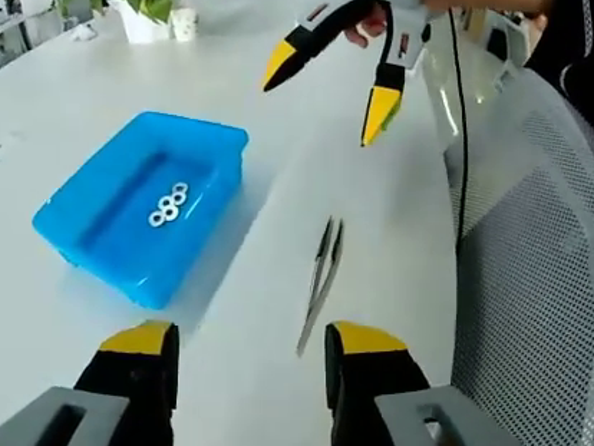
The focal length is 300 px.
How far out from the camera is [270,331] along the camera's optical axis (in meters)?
0.201

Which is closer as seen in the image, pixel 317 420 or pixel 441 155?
pixel 317 420

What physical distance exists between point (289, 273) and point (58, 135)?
0.365m

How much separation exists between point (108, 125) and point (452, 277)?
17.15 inches

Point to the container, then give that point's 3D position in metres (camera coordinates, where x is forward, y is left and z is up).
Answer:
[142, 205], at (0.252, 0.140, 0.014)

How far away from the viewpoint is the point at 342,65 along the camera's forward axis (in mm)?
503

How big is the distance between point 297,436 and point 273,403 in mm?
28

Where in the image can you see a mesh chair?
(560, 276)

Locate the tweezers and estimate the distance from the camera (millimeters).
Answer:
(320, 277), 233 millimeters

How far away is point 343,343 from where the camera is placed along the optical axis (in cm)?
9.8

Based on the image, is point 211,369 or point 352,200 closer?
point 211,369

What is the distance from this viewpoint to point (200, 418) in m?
0.156

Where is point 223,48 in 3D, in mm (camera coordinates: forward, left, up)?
(521, 140, 350)

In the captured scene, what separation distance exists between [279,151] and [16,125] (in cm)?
44.5

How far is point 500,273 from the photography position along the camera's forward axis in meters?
0.234

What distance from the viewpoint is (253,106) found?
378 mm

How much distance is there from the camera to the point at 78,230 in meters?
0.213

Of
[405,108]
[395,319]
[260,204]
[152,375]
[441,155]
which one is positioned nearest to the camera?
[152,375]

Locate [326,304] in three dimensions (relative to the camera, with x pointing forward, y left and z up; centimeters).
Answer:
(21.9, -2.3, -6.1)

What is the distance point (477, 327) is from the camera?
0.734 feet
